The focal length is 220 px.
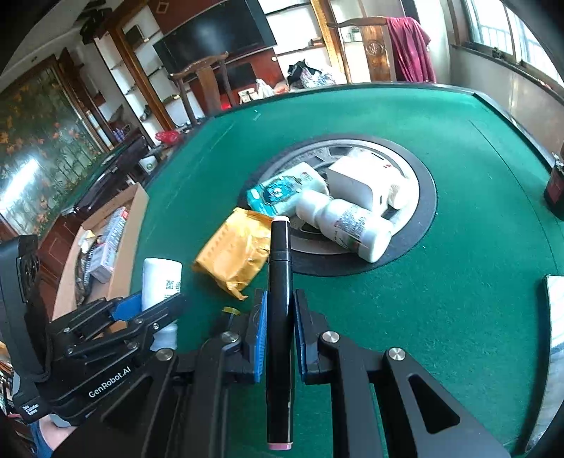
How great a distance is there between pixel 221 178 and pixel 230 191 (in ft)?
0.167

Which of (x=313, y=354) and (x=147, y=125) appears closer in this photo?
(x=313, y=354)

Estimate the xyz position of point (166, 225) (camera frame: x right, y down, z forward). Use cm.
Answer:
(-17.1, -2.2, 30.1)

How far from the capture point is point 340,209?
163mm

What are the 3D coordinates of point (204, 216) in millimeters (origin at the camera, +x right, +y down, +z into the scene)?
(-99, -31, 279)

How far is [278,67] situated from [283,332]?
232.2 cm

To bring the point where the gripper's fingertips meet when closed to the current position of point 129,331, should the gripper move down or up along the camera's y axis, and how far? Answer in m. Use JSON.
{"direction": "down", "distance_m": 0.023}

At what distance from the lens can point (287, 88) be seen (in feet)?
5.358

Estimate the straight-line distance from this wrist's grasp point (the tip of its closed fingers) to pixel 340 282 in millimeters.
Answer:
60

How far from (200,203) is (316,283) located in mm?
214

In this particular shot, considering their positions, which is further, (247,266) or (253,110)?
(253,110)

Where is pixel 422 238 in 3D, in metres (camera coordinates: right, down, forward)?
(0.125, -0.001, 0.162)

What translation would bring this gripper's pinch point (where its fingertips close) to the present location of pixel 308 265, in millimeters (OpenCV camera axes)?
(24, -15, 54)

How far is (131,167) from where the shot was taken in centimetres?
146.4

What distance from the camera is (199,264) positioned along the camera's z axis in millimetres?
189

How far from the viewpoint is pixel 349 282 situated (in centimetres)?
16.3

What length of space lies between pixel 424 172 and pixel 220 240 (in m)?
0.233

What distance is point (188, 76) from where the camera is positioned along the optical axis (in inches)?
69.19

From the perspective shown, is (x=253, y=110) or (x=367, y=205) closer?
(x=367, y=205)

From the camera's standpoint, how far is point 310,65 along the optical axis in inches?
51.45

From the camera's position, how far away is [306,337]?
8.1 cm

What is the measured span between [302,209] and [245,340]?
132 millimetres

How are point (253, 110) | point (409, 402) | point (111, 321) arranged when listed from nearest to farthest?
1. point (409, 402)
2. point (111, 321)
3. point (253, 110)

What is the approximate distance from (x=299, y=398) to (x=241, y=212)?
0.173 m

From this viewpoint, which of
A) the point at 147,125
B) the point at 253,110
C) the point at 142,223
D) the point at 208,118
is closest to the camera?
the point at 142,223

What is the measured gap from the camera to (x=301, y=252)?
0.194 metres

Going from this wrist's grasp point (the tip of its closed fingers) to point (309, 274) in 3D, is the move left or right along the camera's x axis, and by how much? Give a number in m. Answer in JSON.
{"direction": "right", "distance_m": 0.024}
